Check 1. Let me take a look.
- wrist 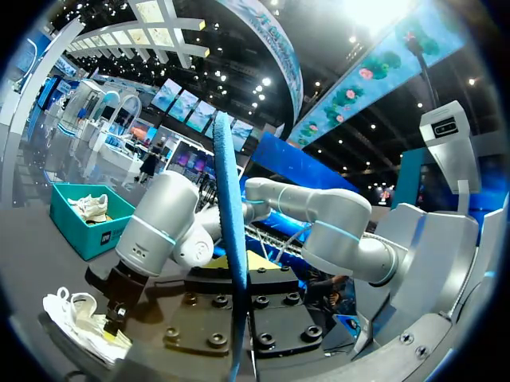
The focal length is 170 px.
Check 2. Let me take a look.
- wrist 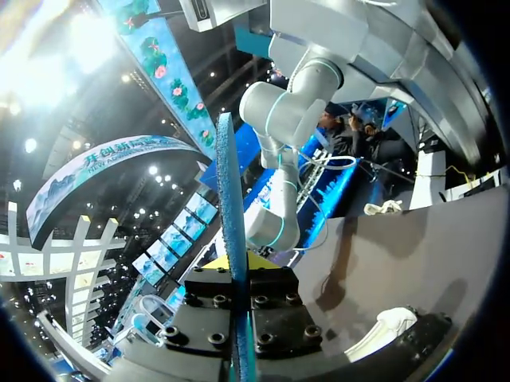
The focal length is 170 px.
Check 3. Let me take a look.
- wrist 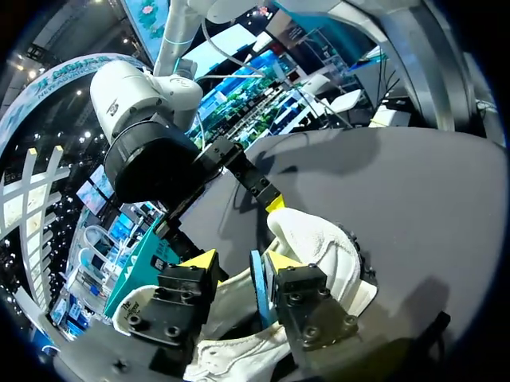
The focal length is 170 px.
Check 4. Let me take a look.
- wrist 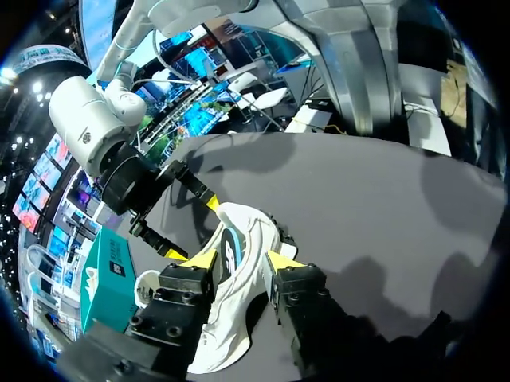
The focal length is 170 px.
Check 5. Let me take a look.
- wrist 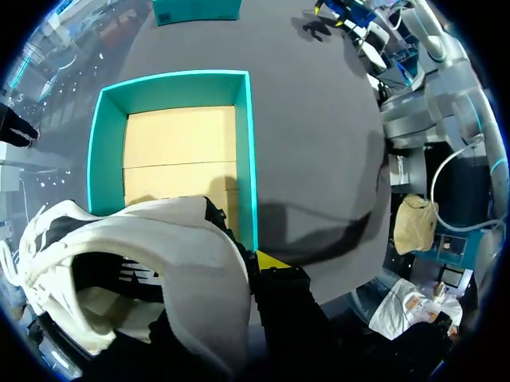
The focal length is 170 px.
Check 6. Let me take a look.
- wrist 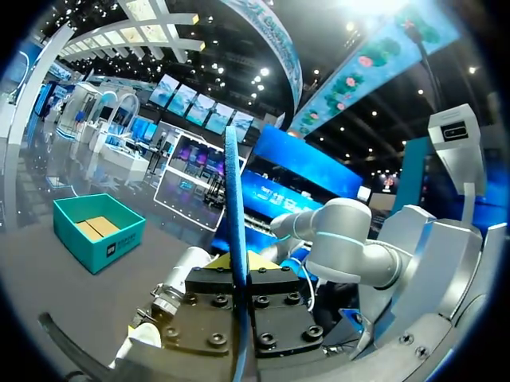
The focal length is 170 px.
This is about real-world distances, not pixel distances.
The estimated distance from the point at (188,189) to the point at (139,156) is 6.9 feet.
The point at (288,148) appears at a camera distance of 7.5 feet.
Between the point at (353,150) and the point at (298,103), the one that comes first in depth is the point at (298,103).
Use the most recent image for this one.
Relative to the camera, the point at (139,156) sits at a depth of 14.9 feet.
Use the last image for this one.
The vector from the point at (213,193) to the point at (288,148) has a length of 13.4 feet.
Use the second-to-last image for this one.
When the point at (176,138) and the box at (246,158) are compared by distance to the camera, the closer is the box at (246,158).
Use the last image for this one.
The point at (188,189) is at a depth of 18.4 feet.
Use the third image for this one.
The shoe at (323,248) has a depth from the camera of 0.3 feet.
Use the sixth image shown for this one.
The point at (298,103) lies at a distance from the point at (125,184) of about 19.2 feet.
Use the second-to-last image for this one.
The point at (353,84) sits 1.6 feet from the camera.
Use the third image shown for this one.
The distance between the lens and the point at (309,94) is 4.4 feet.
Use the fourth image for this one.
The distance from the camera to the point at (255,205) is 1.1 feet.
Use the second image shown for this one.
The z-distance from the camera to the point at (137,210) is 14.8 feet.
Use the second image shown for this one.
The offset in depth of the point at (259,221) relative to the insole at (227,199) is 1.2 feet.
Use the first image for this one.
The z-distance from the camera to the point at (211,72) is 14.6 feet.
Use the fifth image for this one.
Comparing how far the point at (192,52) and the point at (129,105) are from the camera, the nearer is the point at (129,105).
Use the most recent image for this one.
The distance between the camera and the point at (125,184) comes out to 11.3 feet.
